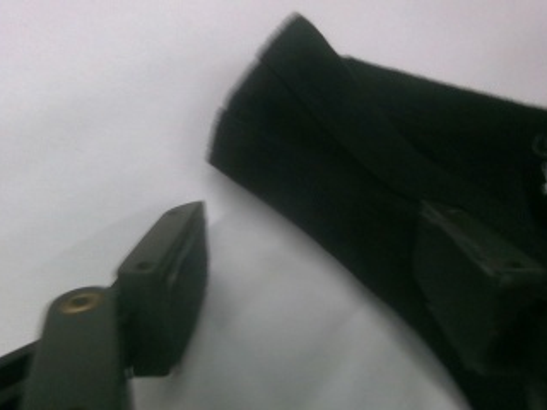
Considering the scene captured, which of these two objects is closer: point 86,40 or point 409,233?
point 409,233

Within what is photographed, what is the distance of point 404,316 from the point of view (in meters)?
0.09

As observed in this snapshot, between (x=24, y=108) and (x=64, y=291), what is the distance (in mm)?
67

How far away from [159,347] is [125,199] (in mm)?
64

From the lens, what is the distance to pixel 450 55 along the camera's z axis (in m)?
0.17

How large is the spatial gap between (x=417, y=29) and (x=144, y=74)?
0.13m

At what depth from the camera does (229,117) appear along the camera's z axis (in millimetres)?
103

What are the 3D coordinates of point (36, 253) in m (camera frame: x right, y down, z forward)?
(-0.067, 0.014, 0.105)

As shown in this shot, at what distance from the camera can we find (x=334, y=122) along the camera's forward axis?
10.0 centimetres

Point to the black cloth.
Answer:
[392,128]

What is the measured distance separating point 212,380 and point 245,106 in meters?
0.07

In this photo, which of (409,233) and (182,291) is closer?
(182,291)

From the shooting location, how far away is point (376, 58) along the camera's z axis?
0.16m

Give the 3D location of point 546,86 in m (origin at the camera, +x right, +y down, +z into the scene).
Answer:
(0.129, -0.056, 0.173)

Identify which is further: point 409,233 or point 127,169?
point 127,169

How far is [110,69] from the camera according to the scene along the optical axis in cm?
13.9

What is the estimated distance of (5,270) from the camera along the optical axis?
0.333ft

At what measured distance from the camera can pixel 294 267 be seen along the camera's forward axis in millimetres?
110
